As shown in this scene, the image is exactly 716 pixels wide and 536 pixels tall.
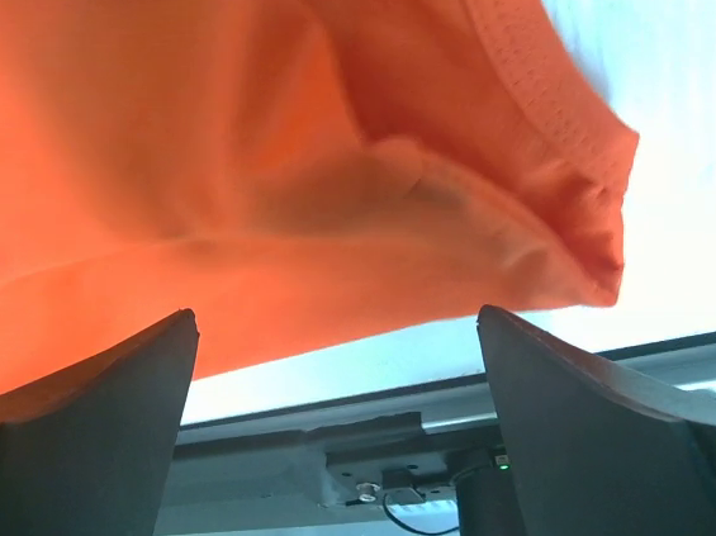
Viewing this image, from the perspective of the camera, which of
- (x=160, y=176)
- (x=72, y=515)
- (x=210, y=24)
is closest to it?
(x=72, y=515)

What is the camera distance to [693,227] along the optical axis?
157mm

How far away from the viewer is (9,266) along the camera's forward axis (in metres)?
0.159

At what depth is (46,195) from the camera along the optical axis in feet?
0.475

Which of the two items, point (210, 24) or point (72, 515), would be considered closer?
point (72, 515)

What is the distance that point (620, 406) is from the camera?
77 millimetres

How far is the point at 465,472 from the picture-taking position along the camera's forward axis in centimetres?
25.8

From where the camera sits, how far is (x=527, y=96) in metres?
0.122

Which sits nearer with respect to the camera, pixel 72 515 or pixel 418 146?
pixel 72 515

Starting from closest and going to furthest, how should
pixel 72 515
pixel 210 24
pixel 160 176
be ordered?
pixel 72 515 < pixel 210 24 < pixel 160 176

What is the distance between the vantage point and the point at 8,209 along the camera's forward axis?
0.150 m

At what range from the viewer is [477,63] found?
11.9cm

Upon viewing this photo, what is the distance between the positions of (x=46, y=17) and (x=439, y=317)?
14.6cm

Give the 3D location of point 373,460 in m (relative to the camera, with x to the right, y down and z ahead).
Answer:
(0.008, 0.112, 0.287)

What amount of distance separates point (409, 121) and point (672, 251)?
0.103 m

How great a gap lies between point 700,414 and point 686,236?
0.110 m

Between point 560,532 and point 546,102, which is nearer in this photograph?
point 560,532

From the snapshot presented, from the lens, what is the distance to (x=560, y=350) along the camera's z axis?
0.344 ft

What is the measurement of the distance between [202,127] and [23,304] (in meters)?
0.117

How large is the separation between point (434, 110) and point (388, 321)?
86 millimetres

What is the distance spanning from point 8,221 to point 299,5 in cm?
11.6

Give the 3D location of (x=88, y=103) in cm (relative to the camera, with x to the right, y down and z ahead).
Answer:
(-7.0, -4.3, 12.3)

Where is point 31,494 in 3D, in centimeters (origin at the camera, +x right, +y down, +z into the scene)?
(-4.7, 3.2, 6.8)
